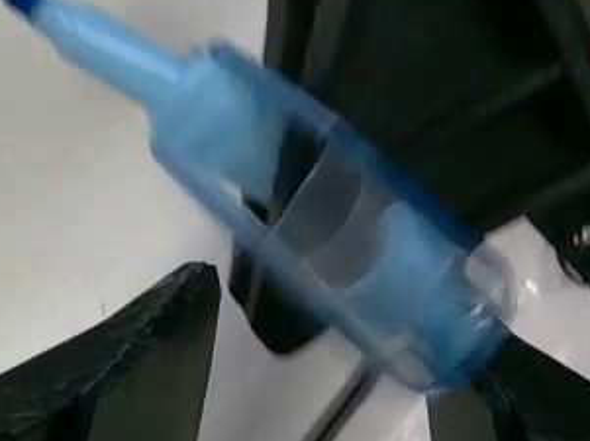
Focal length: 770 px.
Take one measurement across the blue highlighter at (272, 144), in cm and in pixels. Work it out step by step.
Physical size: about 2.8 cm
Opposite edges: (214, 214), (311, 98)
Size in pixels = sqrt((311 - 214)^2 + (214 - 98)^2) = 151 px
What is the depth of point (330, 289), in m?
0.109
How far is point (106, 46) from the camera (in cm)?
13.3
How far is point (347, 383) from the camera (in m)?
0.381
